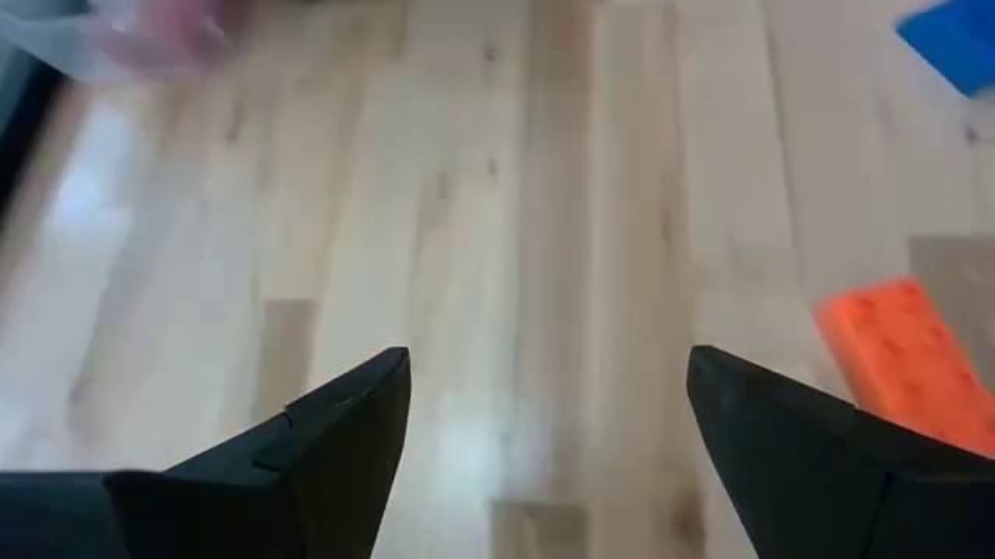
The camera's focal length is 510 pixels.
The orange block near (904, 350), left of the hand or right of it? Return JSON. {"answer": "right"}
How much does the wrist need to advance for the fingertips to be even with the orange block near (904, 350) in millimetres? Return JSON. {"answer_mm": 65}
